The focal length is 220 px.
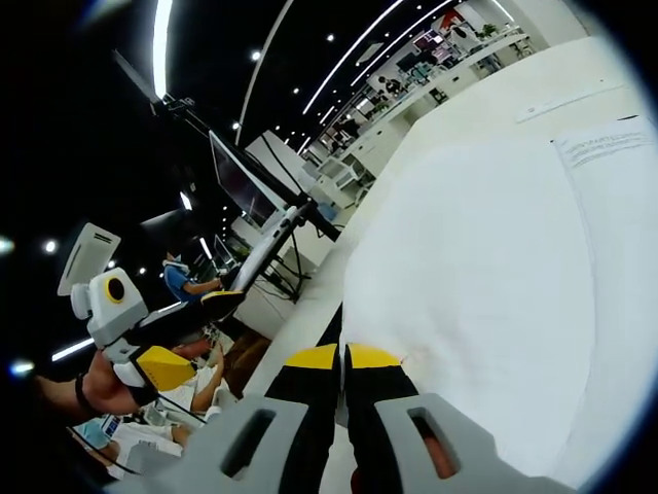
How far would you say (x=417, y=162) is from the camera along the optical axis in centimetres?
42.7

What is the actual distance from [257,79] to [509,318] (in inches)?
153.35

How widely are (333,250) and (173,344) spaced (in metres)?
0.39

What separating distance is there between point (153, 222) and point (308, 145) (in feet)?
15.05

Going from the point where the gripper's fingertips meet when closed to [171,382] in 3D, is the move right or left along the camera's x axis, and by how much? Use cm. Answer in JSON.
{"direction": "left", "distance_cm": 10.4}

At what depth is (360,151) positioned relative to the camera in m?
2.57

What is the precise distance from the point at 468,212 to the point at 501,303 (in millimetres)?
118

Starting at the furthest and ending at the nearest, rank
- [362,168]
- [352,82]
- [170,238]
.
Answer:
[352,82] > [362,168] > [170,238]

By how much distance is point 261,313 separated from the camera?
1571 millimetres

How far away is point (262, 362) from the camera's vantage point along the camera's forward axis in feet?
1.25

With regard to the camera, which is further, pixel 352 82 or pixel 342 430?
pixel 352 82

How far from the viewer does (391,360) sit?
0.09 m

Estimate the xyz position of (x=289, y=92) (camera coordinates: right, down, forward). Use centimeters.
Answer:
(-102.1, -344.8, 367.4)

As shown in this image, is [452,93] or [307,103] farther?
[307,103]

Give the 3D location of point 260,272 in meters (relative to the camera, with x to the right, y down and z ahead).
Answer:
(-0.143, 0.037, 0.391)

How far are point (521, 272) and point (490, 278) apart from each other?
0.088ft

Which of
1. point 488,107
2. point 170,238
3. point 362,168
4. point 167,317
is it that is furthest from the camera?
point 362,168

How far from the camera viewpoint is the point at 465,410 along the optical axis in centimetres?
8.5

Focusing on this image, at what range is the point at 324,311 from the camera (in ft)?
1.08

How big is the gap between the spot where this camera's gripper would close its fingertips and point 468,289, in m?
0.11

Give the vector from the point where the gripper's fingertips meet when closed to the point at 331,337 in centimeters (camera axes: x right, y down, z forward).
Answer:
(-1.1, 4.7, 14.1)

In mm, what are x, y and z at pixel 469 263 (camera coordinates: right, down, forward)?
(113, 10, 161)

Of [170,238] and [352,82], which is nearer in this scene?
[170,238]

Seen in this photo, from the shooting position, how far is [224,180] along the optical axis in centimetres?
53.4

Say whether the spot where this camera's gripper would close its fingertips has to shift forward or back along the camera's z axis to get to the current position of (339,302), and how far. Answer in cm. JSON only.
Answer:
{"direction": "forward", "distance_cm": 18.7}

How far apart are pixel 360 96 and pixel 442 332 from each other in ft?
19.18

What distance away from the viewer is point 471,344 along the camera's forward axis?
0.12 m
